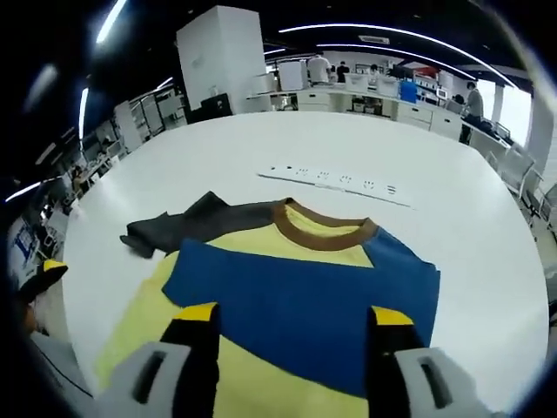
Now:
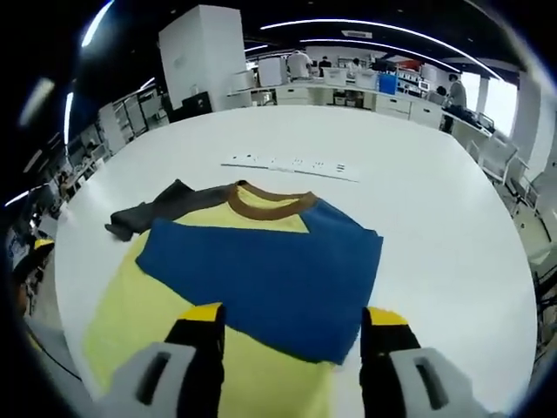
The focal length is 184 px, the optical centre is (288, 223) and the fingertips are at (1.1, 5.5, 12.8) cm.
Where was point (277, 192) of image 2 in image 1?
[330, 215]
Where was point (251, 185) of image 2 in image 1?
[299, 204]
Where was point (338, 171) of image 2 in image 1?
[390, 194]
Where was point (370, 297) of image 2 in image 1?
[431, 336]
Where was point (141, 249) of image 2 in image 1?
[168, 276]
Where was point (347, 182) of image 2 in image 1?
[399, 206]
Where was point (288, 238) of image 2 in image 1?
[350, 273]
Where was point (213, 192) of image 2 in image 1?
[255, 210]
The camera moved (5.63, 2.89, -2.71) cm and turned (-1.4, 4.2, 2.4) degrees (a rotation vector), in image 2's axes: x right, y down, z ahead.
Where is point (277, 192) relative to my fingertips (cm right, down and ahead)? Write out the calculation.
Same point in image 1: (330, 215)
Lens distortion: small
Without the rotation = (330, 215) rotated by (1.4, -4.2, -2.4) degrees = (316, 209)
Parallax in x = 316 - 277 = 39 px
Pixels from centre = 316 - 288 = 28 px
Depth = (focal length * move right - pixels from centre * move ahead) / parallax = (184 * 5.63 - 28 * (-2.71)) / 39 = (1035.92 - (-75.88)) / 39 = 1111.8 / 39 = 28.5 cm
Right of the camera: about -1.9 cm
Down from the camera: about -4.8 cm
From the fingertips = (right, down, depth) - fingertips = (-1.9, -4.8, 28.5) - (1.1, 5.5, 12.8) = (-3.0, -10.3, 15.7) cm
If I closed now, would that point be between the fingertips? no
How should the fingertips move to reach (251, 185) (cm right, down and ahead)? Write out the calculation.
Same point in image 1: (299, 204)
Lens distortion: small
Without the rotation = (299, 204) rotated by (1.4, -4.2, -2.4) degrees = (285, 199)
Parallax in x = 285 - 251 = 34 px
Pixels from centre = 285 - 288 = -3 px
Depth = (focal length * move right - pixels from centre * move ahead) / parallax = (184 * 5.63 - (-3) * (-2.71)) / 34 = (1035.92 - 8.13) / 34 = 1027.79 / 34 = 30.2 cm
Right of the camera: about -6.4 cm
Down from the camera: about -6.5 cm
From the fingertips = (right, down, depth) - fingertips = (-6.4, -6.5, 30.2) - (1.1, 5.5, 12.8) = (-7.5, -12.0, 17.4) cm
If I closed now, would that point be between the fingertips? no
